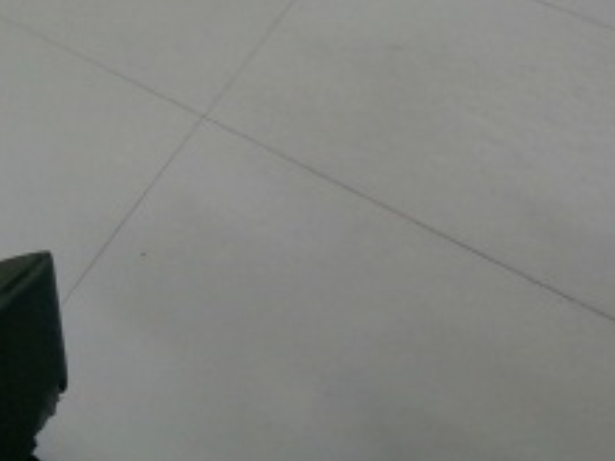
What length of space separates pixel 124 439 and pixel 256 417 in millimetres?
36

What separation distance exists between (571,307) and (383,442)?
6.3cm

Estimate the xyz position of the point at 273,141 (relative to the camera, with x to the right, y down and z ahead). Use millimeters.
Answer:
(-11, -28, 194)

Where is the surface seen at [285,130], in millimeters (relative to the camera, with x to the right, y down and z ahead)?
(-7, -32, 195)

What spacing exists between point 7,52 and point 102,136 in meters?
0.055

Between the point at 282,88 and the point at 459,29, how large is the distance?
0.206 feet

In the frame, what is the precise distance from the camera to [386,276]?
6.82 inches

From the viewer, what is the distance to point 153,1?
0.221 m

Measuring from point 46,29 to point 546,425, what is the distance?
20.8 cm

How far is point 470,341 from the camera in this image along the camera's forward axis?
0.539ft

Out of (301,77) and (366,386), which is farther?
(301,77)

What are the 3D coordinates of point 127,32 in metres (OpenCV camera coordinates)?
(-0.064, -0.070, 0.217)

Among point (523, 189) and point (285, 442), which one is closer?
point (285, 442)

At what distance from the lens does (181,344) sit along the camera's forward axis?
0.170m

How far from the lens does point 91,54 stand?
0.214 m

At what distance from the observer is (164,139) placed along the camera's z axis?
0.197 m

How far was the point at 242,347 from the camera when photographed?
6.62 inches

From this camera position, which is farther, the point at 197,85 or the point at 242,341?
the point at 197,85

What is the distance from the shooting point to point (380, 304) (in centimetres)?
17.0

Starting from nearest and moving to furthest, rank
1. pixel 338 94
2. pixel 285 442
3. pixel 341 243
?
pixel 285 442 → pixel 341 243 → pixel 338 94

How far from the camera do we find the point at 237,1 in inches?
8.60

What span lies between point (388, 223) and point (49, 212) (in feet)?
0.345

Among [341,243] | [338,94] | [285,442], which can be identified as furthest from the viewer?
[338,94]
